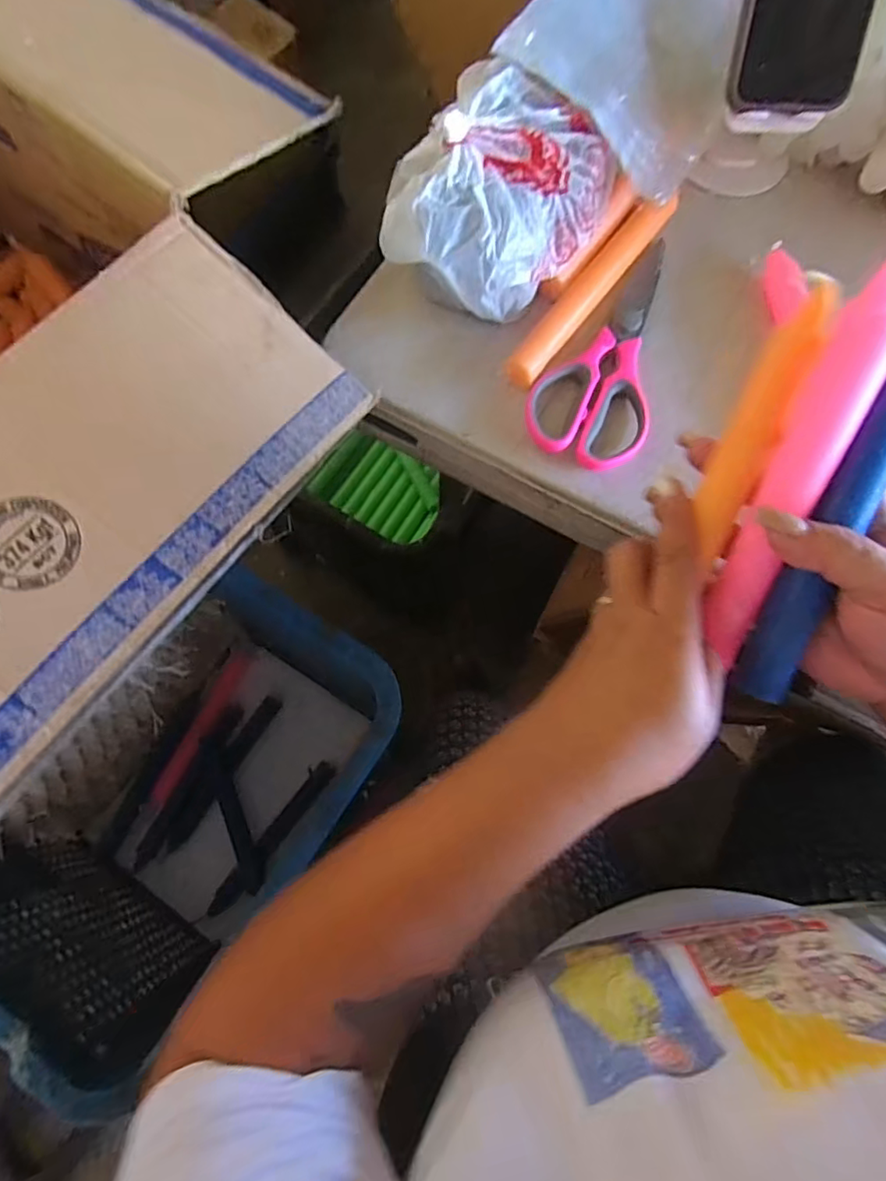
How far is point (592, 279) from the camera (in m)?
0.386
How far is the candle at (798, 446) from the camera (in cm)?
24.5
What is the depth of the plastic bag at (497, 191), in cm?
38.4
